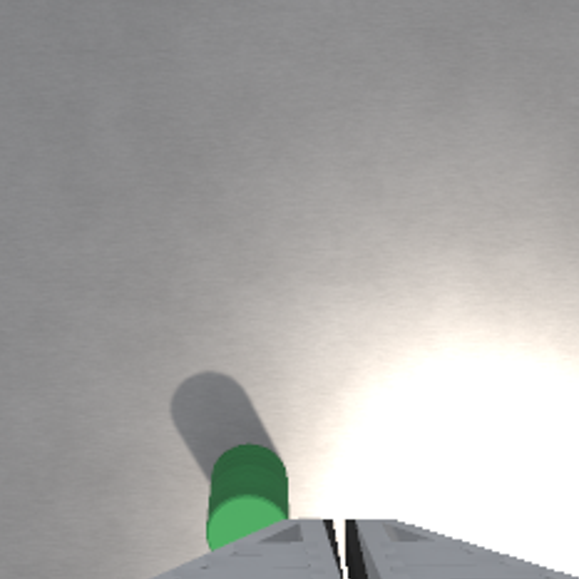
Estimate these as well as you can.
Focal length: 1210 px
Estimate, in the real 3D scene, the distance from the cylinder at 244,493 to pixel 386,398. 7.2 cm
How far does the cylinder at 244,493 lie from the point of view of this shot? 42.0 cm
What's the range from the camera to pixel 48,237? 44.1 cm
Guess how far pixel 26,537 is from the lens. 47.3 cm
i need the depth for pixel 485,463 46.8 cm
